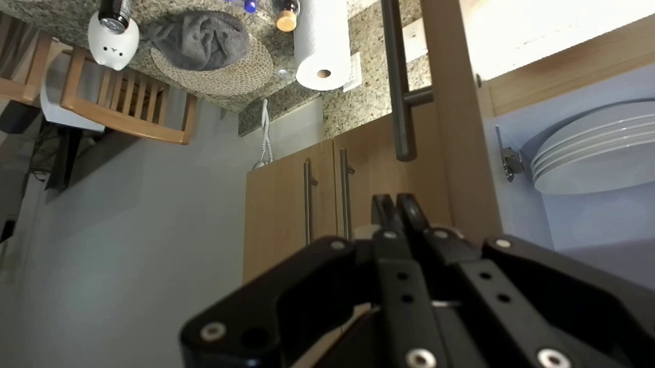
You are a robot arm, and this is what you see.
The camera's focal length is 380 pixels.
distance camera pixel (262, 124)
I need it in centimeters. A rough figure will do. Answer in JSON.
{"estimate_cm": 139}
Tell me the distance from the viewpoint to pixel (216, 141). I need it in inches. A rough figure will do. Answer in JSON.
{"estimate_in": 65}
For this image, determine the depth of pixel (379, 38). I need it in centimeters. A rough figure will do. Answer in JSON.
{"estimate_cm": 109}
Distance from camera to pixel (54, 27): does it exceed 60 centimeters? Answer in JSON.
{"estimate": true}
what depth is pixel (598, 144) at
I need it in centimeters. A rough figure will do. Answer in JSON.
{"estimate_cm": 51}
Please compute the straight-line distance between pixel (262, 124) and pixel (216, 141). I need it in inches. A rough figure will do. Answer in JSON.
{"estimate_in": 14}
